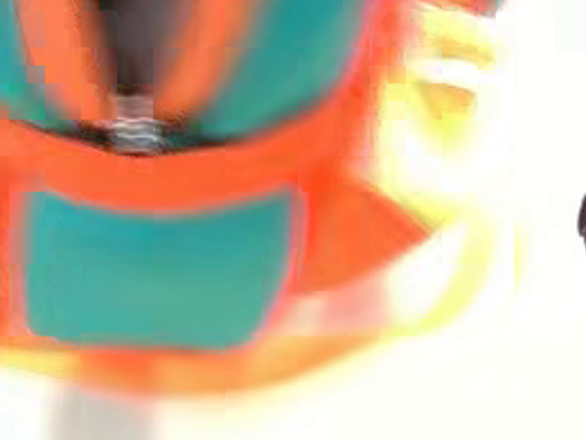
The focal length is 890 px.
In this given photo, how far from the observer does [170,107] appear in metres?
0.106

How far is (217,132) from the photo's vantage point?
0.112 metres

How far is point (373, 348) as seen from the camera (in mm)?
246

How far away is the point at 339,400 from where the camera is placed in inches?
9.37

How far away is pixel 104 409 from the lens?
229 millimetres

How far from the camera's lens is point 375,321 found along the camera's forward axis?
0.814 feet

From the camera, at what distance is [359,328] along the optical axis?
0.810ft
